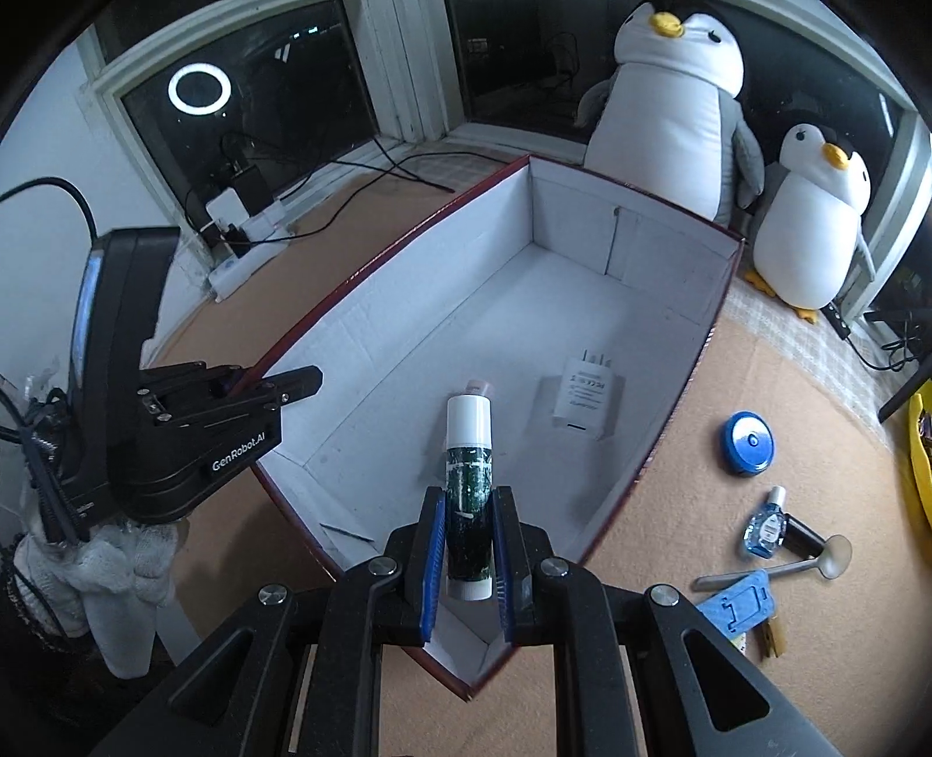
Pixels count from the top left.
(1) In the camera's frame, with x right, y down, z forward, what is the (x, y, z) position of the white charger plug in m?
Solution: (0.077, -0.005, 0.226)
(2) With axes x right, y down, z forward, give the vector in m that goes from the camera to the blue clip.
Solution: (0.175, 0.130, 0.153)
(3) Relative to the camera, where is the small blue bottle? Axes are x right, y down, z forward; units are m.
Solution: (0.205, 0.083, 0.173)
